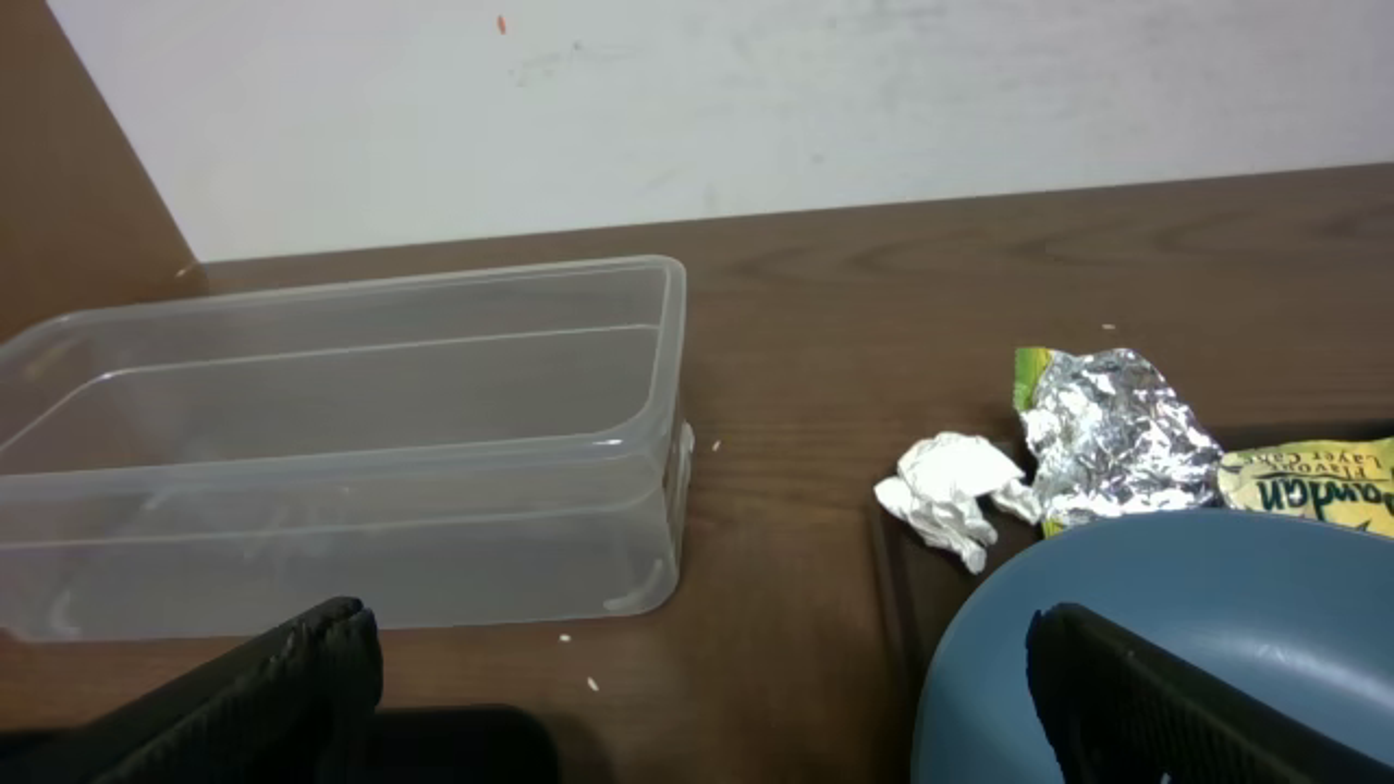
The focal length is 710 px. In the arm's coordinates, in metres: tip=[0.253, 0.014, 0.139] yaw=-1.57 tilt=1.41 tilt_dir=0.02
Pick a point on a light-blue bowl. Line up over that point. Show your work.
Light-blue bowl: pixel (1255, 591)
Spot straight below the gripper: below the image
Offset right in the image: about 0.164 m
Offset up in the image: about 0.086 m
Image right, in the arm's axes = (cos(yaw), sin(yaw)) = (cos(-1.57), sin(-1.57)) = (0.001, -1.000)
Image up, in the arm's axes = (-sin(yaw), cos(yaw)) = (1.000, 0.001)
Move = offset right * image right + offset up * image up = 0.164 * (0.001, -1.000) + 0.086 * (1.000, 0.001) = (0.086, -0.164) m
Goal = tip + move = (0.253, 0.014) + (0.086, -0.164) = (0.339, -0.150) m
Distance to move = sqrt(0.086^2 + (-0.164)^2) = 0.185 m
Lined up to begin with (within 0.02 m)? 0.185 >= 0.02, so no
